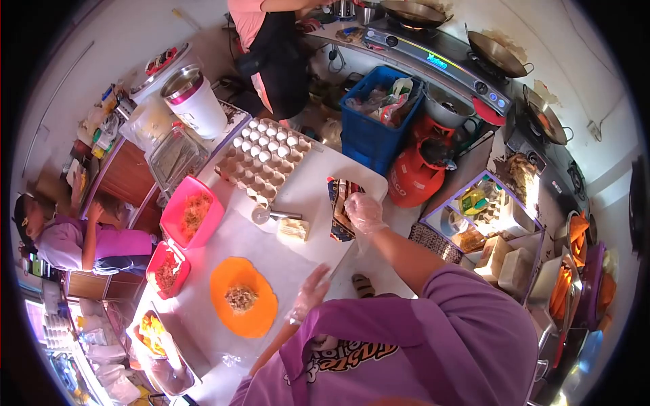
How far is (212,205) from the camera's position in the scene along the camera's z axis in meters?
0.570

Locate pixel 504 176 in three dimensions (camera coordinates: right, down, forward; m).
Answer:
(0.691, -0.124, 0.592)

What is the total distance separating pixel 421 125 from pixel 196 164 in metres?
1.218

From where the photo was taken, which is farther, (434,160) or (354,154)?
(354,154)

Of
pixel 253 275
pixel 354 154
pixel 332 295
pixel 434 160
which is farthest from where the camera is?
pixel 354 154

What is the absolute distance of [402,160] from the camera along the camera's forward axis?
42.49 inches

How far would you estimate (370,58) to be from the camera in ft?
3.881

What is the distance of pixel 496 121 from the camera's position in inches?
23.28

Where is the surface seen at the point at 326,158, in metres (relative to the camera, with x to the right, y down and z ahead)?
(-0.009, -0.171, 0.708)

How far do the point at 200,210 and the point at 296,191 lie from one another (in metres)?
0.348

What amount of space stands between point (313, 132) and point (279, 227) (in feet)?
3.843

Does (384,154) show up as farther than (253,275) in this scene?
Yes

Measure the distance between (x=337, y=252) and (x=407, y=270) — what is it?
26.3cm

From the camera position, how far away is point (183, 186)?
0.584 meters

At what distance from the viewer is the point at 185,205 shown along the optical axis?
627 mm

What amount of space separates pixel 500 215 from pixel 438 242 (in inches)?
23.32

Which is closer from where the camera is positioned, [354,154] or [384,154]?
[384,154]

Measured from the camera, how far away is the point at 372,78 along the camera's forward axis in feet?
3.668

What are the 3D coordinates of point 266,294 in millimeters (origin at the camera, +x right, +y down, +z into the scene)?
(-190, 263, 575)

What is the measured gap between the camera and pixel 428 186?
1.070 meters

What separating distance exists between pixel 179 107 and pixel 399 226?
134.5 centimetres

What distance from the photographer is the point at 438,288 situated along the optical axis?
30.7cm

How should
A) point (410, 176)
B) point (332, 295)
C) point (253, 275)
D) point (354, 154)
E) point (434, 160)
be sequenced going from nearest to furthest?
1. point (253, 275)
2. point (434, 160)
3. point (410, 176)
4. point (332, 295)
5. point (354, 154)
